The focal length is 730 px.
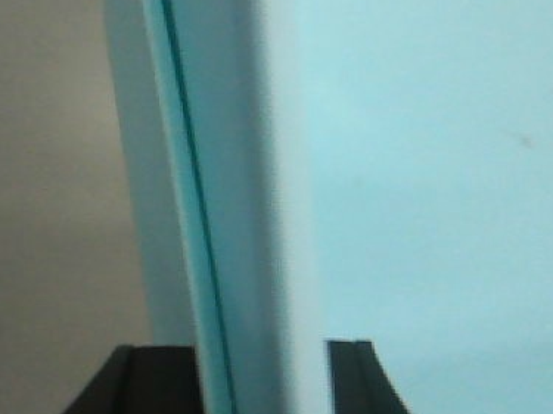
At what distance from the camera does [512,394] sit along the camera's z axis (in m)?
0.209

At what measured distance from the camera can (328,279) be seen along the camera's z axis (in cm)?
19.6

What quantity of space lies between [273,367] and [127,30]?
129 mm

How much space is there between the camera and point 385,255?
194 millimetres

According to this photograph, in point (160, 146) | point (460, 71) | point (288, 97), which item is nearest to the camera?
point (288, 97)

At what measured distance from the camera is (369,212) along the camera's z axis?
0.634 ft

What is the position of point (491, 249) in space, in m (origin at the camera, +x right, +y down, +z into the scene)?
(0.058, 0.012, 0.204)

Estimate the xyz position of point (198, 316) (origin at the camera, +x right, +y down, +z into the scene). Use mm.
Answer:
(-10, 14, 95)

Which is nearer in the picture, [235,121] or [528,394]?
[235,121]

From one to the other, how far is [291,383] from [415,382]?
0.129 m

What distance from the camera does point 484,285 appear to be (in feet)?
0.669

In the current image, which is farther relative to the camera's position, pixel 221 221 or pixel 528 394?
pixel 528 394

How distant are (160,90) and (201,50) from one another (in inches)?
0.76

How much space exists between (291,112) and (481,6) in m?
0.139

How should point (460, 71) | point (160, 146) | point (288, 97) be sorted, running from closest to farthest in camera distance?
point (288, 97) < point (160, 146) < point (460, 71)

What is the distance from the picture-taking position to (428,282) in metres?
0.198

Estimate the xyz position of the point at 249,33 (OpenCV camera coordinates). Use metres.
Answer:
(-0.003, -0.018, 0.076)

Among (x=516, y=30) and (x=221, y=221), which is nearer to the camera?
(x=221, y=221)

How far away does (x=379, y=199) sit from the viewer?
0.633ft

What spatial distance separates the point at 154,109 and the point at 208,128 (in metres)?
0.050

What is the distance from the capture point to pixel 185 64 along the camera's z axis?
0.105m

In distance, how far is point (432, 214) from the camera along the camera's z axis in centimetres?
19.6
